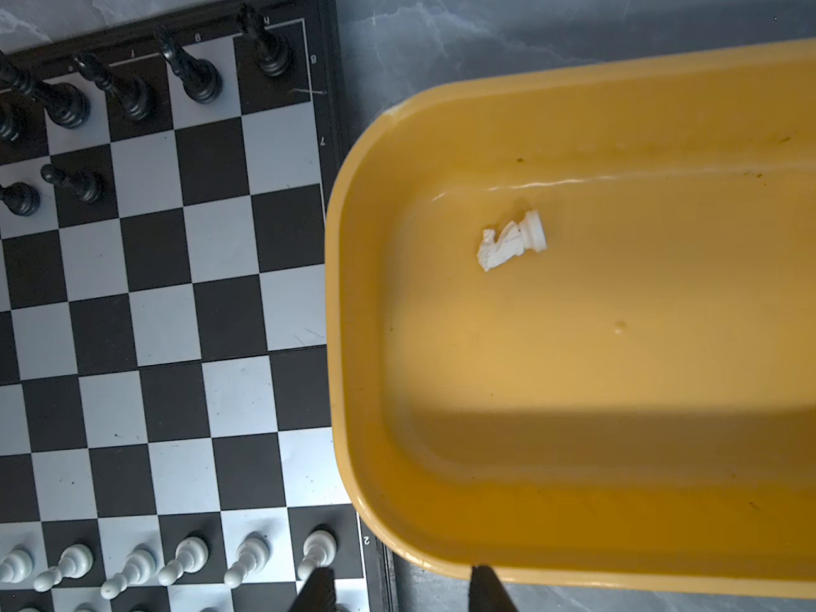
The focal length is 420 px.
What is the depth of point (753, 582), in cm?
13.8
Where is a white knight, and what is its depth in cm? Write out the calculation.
Pixel: (510, 239)
Opposite edges: (478, 252), (544, 227)
Apparent size = sqrt((544 - 478)^2 + (252 - 227)^2) = 71 px
Real size ≈ 3.1 cm
Distance from the camera = focal length * real size / apparent size = 420 * 3.1 / 71 = 18.3 cm
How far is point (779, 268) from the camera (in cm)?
18.9
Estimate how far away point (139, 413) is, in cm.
21.9
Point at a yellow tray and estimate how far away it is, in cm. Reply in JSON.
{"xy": [661, 570], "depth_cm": 14.4}
